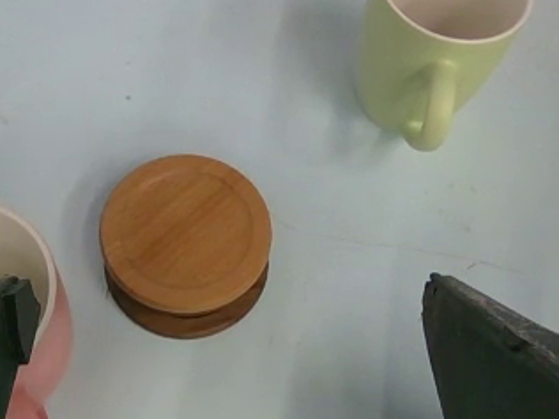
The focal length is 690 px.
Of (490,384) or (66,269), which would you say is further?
(66,269)

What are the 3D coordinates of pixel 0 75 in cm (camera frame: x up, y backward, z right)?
(8.5, -42.6, -17.7)

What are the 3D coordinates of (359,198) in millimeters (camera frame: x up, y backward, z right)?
(6, -415, 47)

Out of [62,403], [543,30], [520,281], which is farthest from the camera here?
[543,30]

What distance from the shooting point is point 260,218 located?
0.367 meters

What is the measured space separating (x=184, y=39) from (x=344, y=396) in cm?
24.9

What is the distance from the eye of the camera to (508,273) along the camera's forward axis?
0.403 meters

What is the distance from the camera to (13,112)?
41.5cm

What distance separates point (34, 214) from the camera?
0.385 meters

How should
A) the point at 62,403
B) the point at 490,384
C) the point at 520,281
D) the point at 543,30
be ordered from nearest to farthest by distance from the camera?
the point at 490,384
the point at 62,403
the point at 520,281
the point at 543,30

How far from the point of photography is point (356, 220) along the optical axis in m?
0.408

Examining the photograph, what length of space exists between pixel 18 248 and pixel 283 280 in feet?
0.500

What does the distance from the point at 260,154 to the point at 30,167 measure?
13.7 cm

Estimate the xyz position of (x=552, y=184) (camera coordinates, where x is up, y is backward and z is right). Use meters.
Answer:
(0.015, -0.435, 0.167)

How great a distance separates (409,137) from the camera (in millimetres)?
385

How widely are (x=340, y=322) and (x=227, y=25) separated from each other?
21.6 centimetres

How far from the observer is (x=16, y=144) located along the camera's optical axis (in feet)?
1.327

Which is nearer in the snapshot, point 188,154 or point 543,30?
point 188,154

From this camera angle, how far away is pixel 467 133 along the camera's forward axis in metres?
0.446

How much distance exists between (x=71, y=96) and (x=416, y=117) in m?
0.210

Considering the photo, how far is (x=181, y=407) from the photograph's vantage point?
13.64 inches

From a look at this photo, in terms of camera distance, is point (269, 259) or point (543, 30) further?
point (543, 30)

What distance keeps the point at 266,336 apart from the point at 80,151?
0.515 feet
